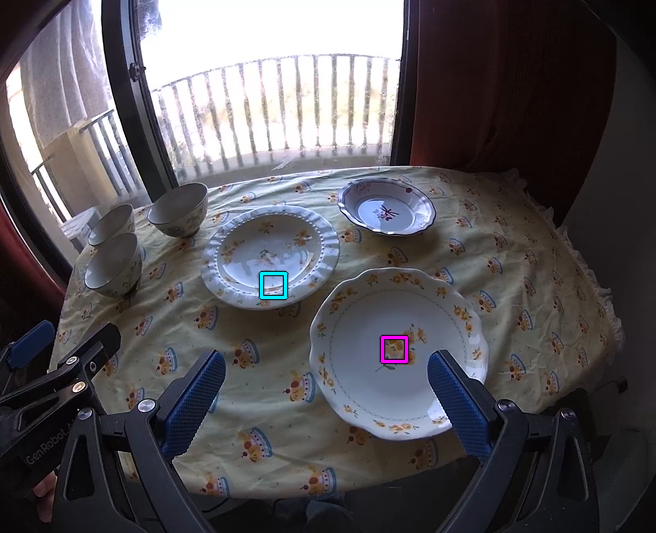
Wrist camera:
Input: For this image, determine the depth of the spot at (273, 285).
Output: 34.4 centimeters
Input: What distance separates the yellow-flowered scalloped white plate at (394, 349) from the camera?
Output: 29.5 centimeters
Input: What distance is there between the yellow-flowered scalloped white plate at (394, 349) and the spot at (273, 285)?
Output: 18.1 centimeters
